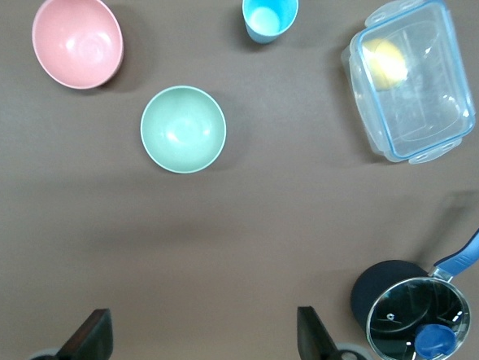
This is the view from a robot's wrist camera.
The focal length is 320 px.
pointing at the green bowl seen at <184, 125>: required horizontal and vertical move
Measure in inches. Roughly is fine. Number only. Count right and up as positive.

-2, +5

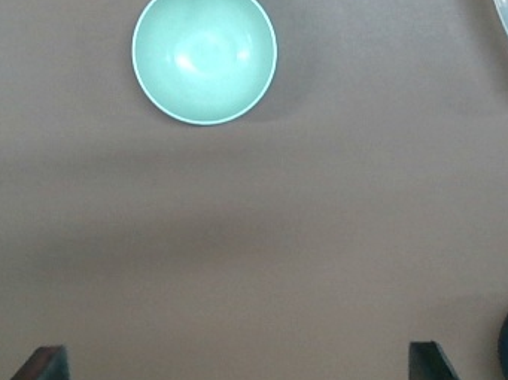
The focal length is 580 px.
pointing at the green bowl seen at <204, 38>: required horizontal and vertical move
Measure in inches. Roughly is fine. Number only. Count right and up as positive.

-2, +4

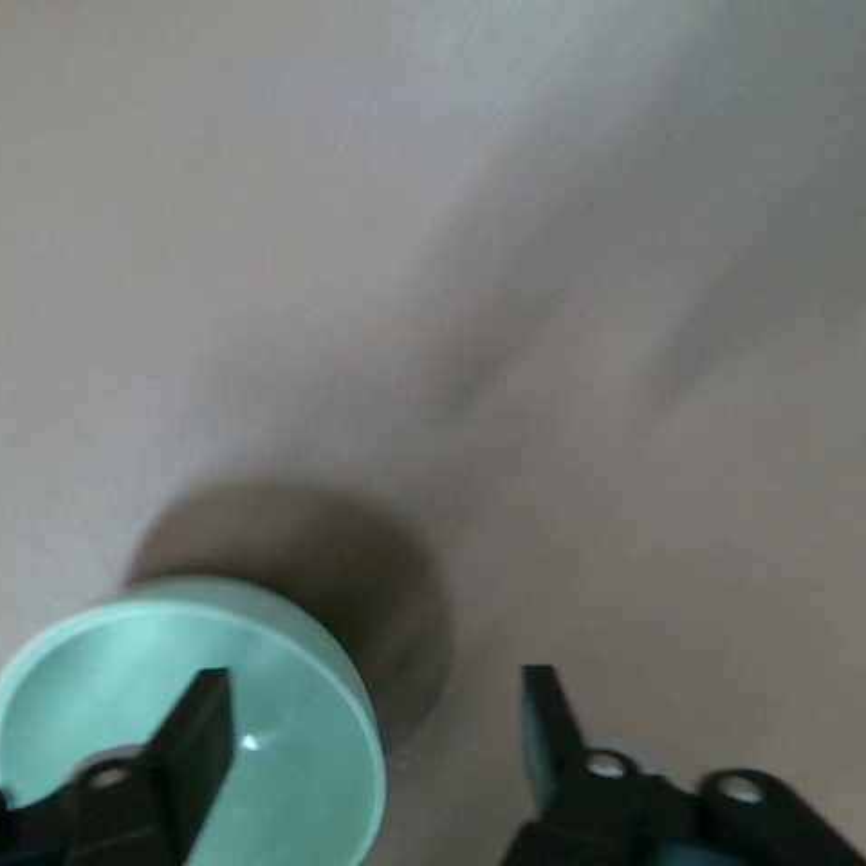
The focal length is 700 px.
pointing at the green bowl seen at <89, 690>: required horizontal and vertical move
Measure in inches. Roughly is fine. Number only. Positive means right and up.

-5, -2

